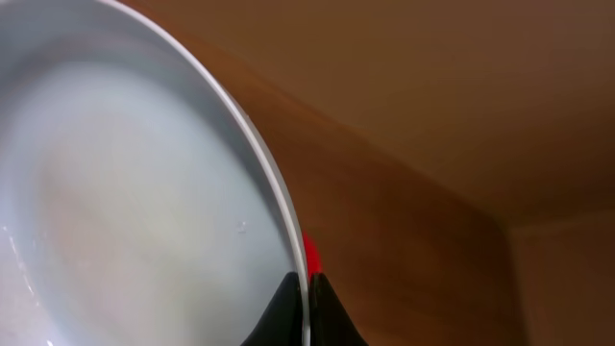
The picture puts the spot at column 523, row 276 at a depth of 71cm.
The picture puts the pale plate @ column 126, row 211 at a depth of 11cm.
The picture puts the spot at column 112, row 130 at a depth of 11cm.
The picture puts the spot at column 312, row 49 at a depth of 38cm.
